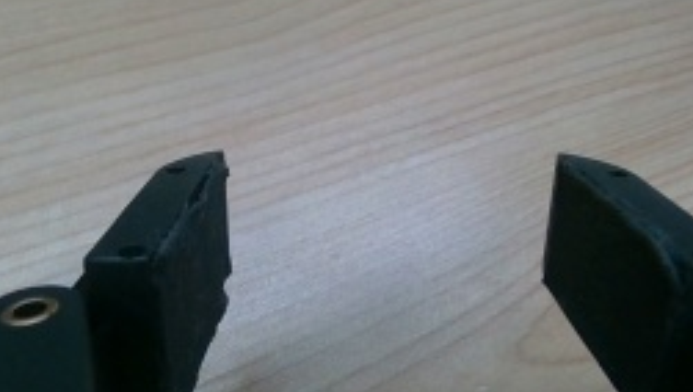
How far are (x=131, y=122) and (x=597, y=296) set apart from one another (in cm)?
11.8

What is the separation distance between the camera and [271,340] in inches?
4.95

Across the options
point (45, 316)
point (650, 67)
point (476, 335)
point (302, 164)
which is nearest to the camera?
point (45, 316)

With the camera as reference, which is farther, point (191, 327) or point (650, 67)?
point (650, 67)

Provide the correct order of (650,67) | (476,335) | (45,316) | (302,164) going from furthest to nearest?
1. (650,67)
2. (302,164)
3. (476,335)
4. (45,316)

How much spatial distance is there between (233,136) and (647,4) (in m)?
0.144

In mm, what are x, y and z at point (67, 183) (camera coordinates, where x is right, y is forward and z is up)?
(-67, 142, 3)

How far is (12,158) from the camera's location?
0.474 ft

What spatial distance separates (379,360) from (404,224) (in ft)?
0.108

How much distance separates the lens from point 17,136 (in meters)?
0.148

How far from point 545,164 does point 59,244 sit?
120 millimetres

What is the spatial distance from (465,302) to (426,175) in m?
0.034

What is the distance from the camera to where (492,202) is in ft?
0.488

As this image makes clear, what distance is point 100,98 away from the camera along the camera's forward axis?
0.157m

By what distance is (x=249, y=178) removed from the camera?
0.483 feet

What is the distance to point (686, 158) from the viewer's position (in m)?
0.161

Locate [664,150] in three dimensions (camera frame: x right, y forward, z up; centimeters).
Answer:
(8.5, 16.2, 1.2)

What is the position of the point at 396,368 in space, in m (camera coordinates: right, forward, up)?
(0.010, 0.125, -0.035)

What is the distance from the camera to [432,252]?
14.0cm

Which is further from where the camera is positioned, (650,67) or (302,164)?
(650,67)

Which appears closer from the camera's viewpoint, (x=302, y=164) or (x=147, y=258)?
(x=147, y=258)

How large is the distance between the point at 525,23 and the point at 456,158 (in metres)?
0.061

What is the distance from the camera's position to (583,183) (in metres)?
0.089
